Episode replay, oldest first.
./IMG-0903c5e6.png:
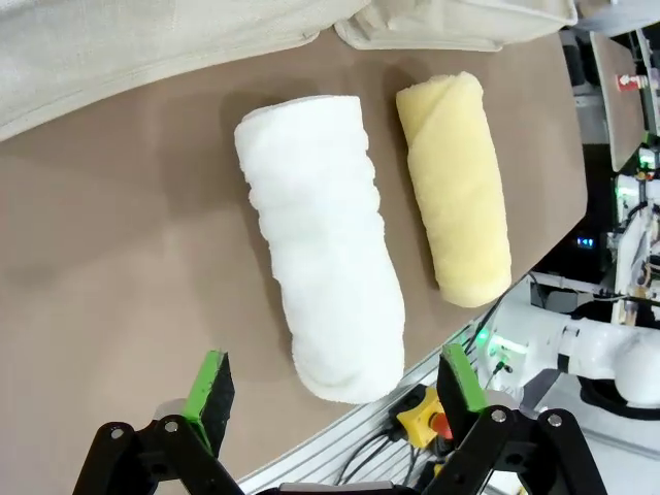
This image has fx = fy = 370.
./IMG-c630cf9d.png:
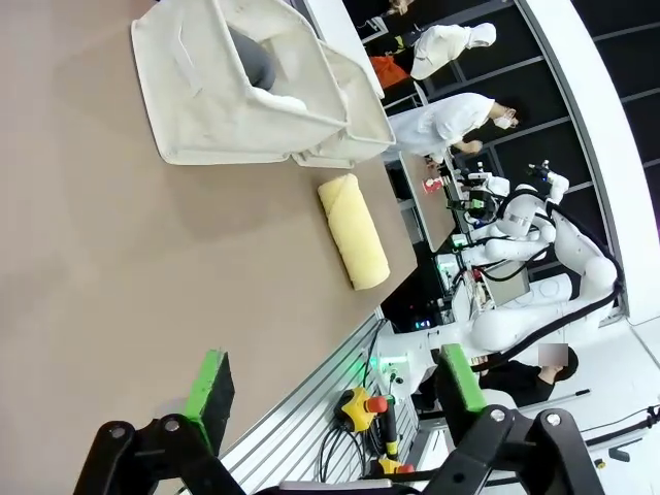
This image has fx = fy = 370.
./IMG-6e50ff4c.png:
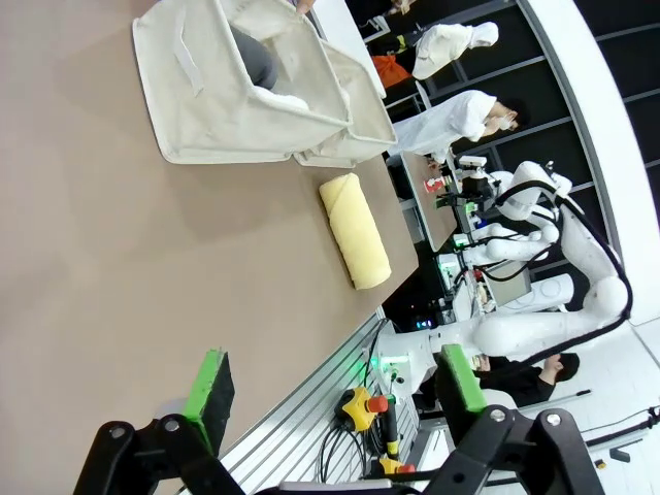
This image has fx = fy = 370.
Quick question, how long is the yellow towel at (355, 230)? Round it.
About 8 inches
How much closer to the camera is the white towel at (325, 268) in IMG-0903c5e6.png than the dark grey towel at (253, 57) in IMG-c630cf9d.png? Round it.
10 inches
